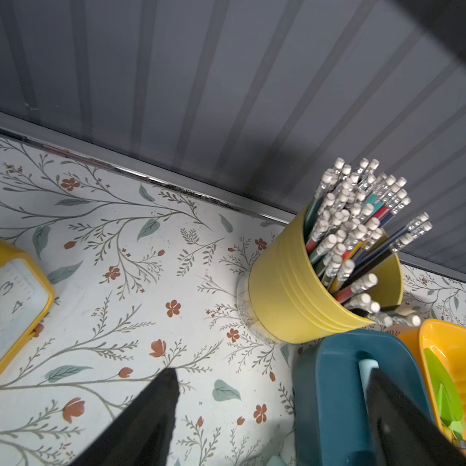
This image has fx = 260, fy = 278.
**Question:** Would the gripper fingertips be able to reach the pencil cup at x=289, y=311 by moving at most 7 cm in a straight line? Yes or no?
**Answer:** no

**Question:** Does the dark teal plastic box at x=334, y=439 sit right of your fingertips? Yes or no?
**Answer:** yes

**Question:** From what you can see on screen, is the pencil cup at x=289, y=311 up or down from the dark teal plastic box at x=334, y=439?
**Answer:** up

